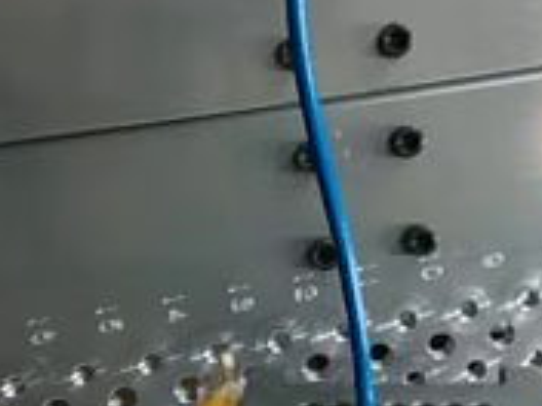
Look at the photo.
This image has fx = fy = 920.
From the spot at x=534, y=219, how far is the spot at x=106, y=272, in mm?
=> roughly 133 mm
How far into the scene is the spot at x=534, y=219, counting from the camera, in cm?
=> The camera is 28.5 cm from the spot at x=534, y=219.
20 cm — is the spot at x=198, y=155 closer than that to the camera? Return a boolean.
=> False
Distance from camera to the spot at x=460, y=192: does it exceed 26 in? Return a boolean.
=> False
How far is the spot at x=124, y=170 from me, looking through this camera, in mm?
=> 284 mm from the camera.
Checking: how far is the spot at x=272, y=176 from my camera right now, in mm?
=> Looks like 284 mm.
